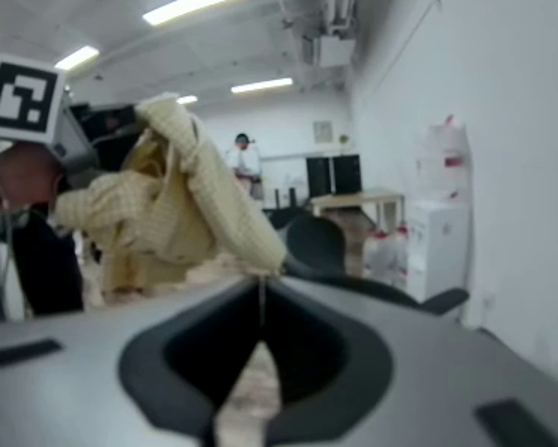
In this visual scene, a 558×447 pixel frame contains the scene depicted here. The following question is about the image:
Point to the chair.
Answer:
(325, 238)

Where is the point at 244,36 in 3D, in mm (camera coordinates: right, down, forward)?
(-561, -3136, 2981)

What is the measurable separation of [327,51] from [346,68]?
71.58 inches

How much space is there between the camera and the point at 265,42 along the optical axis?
3229 millimetres

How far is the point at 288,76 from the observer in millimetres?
4314

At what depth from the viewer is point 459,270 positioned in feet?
4.158

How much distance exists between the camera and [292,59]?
3.896 m

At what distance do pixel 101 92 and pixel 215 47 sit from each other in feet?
10.342

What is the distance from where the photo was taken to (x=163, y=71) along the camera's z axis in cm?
376.3

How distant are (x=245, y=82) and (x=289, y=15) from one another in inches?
88.74

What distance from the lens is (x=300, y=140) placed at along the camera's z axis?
5.381 m

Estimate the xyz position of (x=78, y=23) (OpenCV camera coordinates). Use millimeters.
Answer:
(-3088, -2843, 1803)

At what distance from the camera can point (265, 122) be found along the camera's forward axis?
5.325 meters

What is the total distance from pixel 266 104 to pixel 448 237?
204.46 inches

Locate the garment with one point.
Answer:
[169, 193]

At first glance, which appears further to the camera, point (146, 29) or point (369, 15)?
point (146, 29)

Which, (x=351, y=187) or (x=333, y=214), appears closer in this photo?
(x=351, y=187)

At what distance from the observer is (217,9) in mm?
2210
